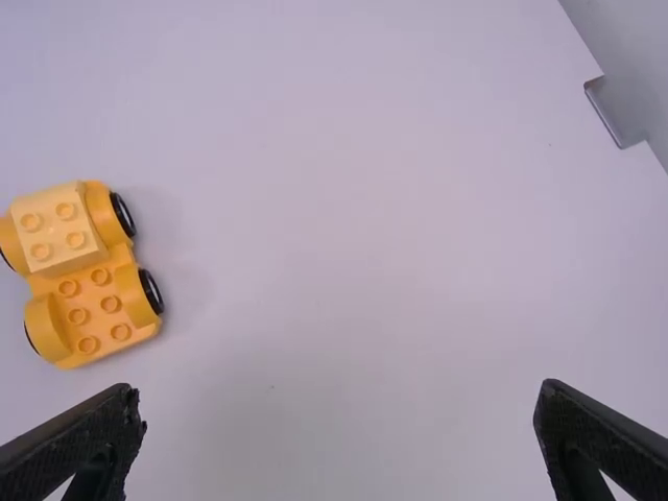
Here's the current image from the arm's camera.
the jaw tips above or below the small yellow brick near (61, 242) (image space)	below
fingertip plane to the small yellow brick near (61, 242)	111 mm
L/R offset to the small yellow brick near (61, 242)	left by 136 mm
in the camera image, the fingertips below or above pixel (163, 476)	above
